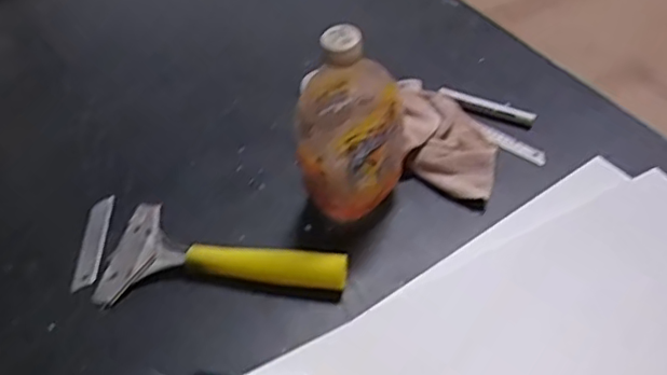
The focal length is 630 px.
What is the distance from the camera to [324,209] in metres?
0.602

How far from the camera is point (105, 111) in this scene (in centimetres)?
72.4

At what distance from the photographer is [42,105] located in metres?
0.747

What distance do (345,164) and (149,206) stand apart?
0.198 meters

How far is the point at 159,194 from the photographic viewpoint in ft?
2.043

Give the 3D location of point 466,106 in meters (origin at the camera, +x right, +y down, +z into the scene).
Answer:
(0.152, -0.093, 0.716)

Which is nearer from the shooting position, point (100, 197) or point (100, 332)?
point (100, 332)

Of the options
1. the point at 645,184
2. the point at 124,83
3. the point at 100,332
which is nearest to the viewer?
the point at 100,332

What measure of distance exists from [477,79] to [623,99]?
4.515 ft

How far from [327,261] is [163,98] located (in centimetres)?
32.6

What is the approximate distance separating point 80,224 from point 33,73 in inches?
10.99

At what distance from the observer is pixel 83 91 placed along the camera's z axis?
2.486ft

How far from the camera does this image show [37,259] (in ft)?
1.932

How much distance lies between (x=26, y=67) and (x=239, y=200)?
374mm

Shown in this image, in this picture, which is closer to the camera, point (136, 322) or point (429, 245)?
point (136, 322)

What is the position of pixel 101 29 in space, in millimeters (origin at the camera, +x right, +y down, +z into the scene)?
(-307, -210, 836)

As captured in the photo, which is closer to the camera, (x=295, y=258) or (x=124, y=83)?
(x=295, y=258)

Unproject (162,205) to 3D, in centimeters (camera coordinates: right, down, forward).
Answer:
(-16.5, 1.7, 61.1)

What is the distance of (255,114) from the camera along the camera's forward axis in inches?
27.65

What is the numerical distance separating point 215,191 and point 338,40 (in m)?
0.228

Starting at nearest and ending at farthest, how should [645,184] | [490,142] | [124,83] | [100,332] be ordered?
[100,332] < [645,184] < [490,142] < [124,83]

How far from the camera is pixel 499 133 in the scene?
2.257ft

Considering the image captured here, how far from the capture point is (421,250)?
1.957 feet
